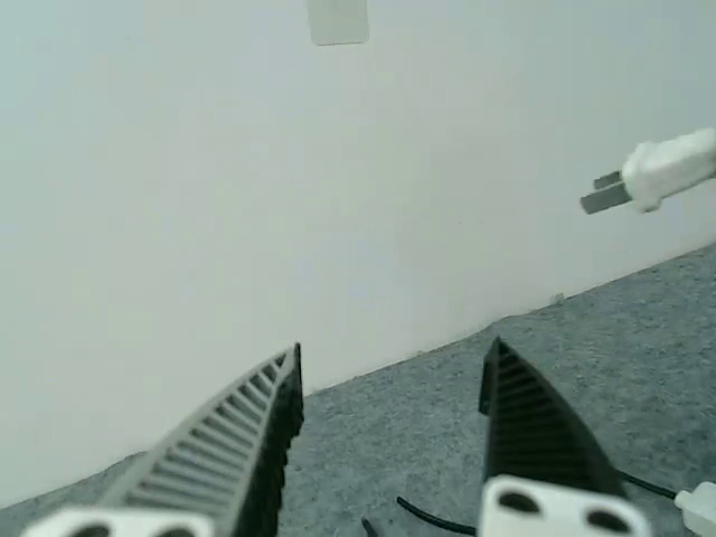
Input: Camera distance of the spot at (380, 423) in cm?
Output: 46.4 centimeters
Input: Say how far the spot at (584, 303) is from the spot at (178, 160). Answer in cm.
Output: 47.6 centimeters
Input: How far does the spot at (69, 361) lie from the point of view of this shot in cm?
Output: 45.5 centimeters
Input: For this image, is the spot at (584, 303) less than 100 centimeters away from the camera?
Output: yes
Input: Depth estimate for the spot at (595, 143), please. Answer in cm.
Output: 59.1 centimeters
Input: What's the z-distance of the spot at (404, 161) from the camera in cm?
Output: 51.9 centimeters
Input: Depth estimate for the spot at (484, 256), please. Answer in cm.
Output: 57.7 centimeters
